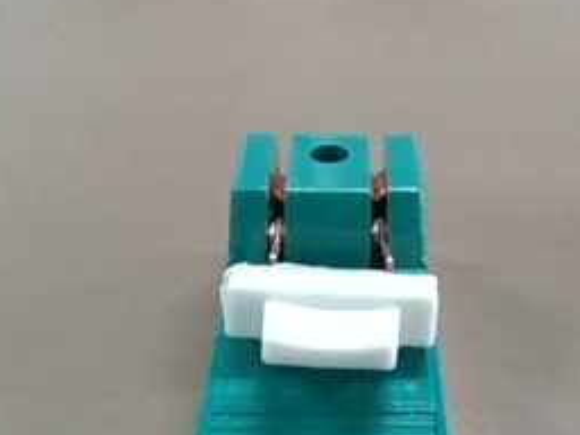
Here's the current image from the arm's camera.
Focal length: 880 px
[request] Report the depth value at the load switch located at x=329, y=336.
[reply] I'd estimate 15 cm.
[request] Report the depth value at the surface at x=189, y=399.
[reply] I'd estimate 20 cm.
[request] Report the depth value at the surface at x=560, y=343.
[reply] I'd estimate 21 cm.
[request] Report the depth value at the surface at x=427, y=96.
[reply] I'd estimate 33 cm.
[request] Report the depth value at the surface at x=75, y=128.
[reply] I'd estimate 31 cm.
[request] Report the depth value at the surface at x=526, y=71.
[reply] I'd estimate 36 cm.
